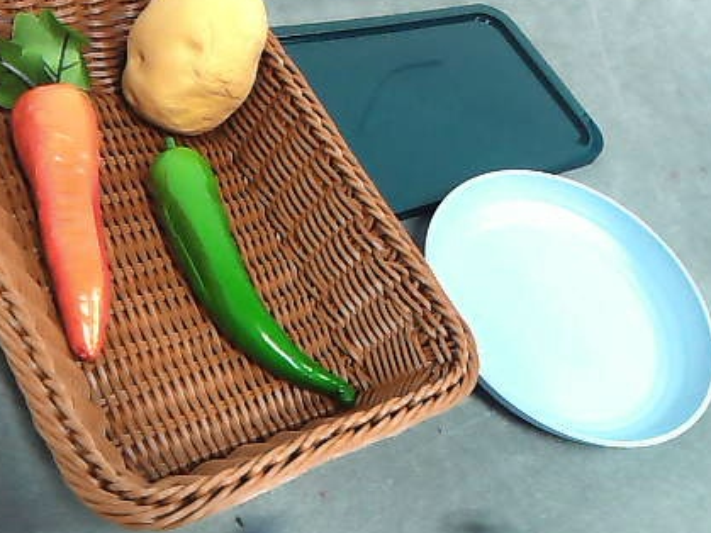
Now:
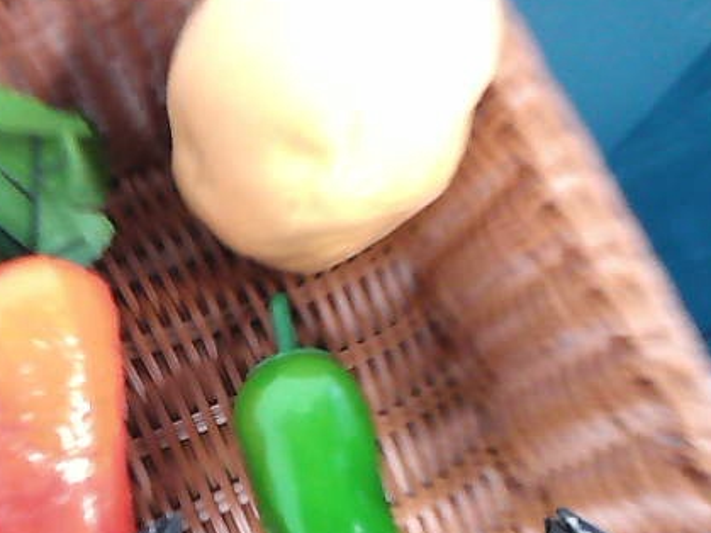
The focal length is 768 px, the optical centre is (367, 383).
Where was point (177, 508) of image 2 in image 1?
[118, 225]
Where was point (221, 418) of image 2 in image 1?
[138, 194]
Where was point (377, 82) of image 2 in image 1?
[223, 23]
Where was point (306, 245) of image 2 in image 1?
[187, 102]
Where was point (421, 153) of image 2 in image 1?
[239, 61]
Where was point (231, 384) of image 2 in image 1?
[141, 185]
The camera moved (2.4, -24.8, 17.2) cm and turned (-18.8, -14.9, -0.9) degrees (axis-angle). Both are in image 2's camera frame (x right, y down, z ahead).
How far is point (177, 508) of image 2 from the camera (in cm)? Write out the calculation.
In image 1: (118, 225)
Lens distortion: small
With the camera's turn undone = (118, 225) rotated by (18.8, 14.9, 0.9) degrees = (314, -55)
Shift in y = -55 - 508 = -563 px
Pixels from centre = -55 - 383 = -438 px
Depth = (focal length · move down - pixels from centre · move ahead) / shift = (768 · (-24.8) - (-438) · 17.2) / (-563) = (-19046.4 - (-7533.6)) / (-563) = -11512.8 / (-563) = 20.4 cm
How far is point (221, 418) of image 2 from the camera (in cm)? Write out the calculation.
In image 1: (138, 194)
Lens distortion: small
With the camera's turn undone = (138, 194) rotated by (18.8, 14.9, 0.9) degrees = (333, -96)
Shift in y = -96 - 418 = -514 px
Pixels from centre = -96 - 383 = -479 px
Depth = (focal length · move down - pixels from centre · move ahead) / shift = (768 · (-24.8) - (-479) · 17.2) / (-514) = (-19046.4 - (-8238.8)) / (-514) = -10807.6 / (-514) = 21.0 cm
